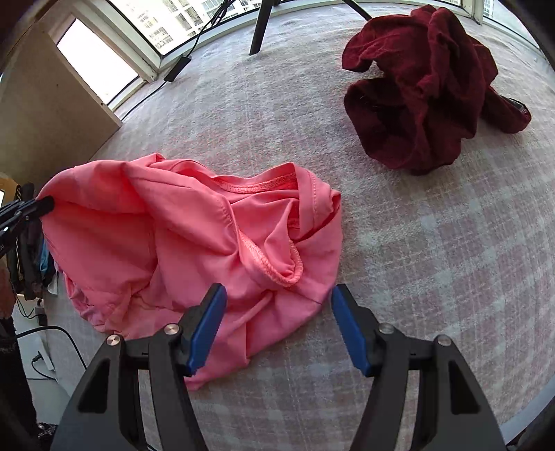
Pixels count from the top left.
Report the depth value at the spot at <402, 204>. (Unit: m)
Roughly 0.131 meters.
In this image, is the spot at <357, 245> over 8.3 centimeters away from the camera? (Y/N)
Y.
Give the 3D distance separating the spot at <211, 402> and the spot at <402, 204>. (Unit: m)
Close to 0.224 meters.
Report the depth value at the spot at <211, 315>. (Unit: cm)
Roughly 8.9 centimeters from the viewpoint.
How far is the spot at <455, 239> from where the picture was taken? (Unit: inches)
About 4.4 inches from the camera.
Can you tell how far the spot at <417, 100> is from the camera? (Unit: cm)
The depth is 9.6 centimeters.
